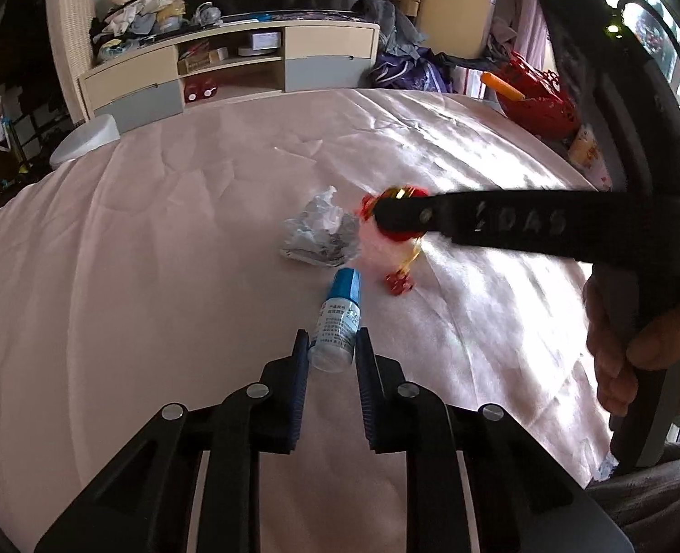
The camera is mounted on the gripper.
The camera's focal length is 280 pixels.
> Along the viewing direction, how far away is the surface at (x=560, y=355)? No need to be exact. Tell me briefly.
14 centimeters.
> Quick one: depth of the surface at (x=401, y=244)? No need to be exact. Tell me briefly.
18 centimeters or so.
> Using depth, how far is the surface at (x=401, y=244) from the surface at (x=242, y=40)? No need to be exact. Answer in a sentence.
They're about 146 centimeters apart.
